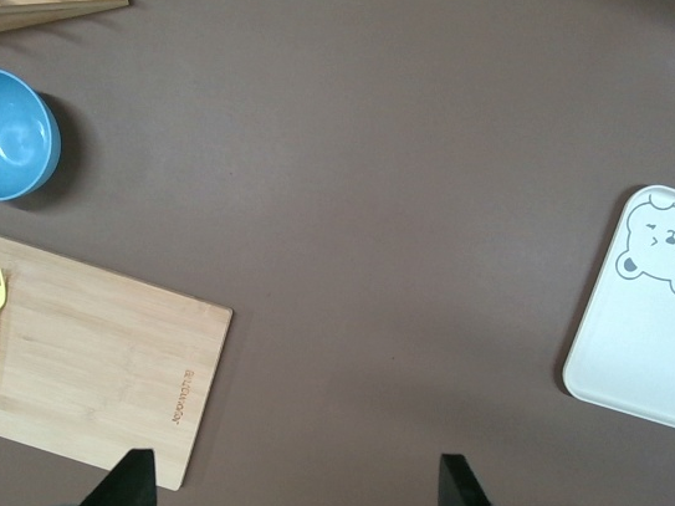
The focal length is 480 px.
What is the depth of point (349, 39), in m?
0.537
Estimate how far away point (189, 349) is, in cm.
56.9
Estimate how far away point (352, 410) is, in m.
0.592
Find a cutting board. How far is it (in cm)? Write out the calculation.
Position in the image: (107, 357)
Edge pixels: (41, 449), (96, 268)
Size in pixels = sqrt((96 - 41)**2 + (449 - 268)**2) = 189 px
Real size ~ 23.7 cm
Depth = focal length * real size / size in pixels = 480 * 23.7 / 189 = 60.2 cm
